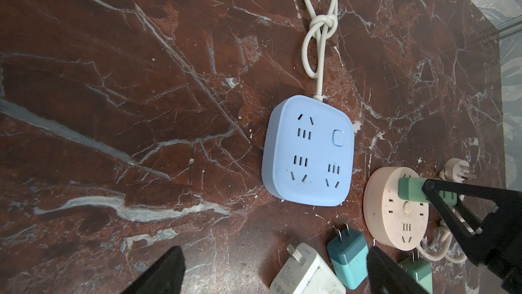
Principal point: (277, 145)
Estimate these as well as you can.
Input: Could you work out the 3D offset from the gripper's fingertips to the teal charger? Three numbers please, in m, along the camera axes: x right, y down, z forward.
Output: (0.078, 0.052, 0.121)
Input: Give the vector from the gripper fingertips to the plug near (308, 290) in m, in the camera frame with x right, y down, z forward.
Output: (0.030, 0.073, 0.087)
